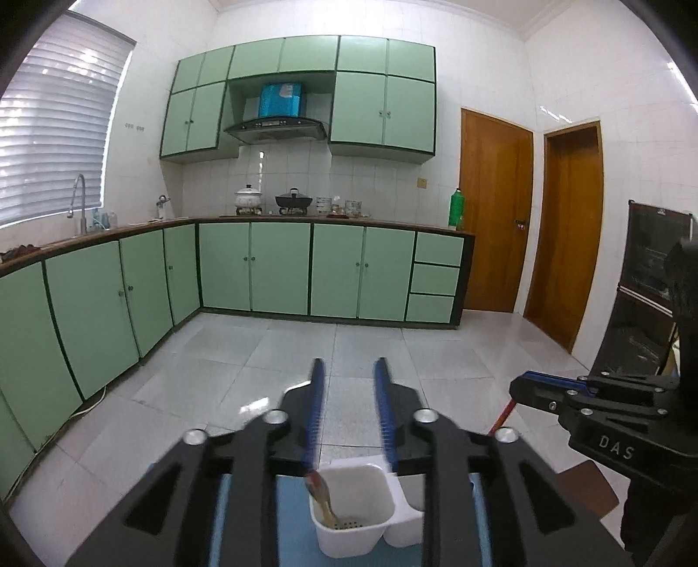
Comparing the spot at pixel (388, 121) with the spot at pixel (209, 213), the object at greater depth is the spot at pixel (209, 213).
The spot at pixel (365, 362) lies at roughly 152 cm from the camera.
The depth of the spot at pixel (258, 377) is 130 cm.
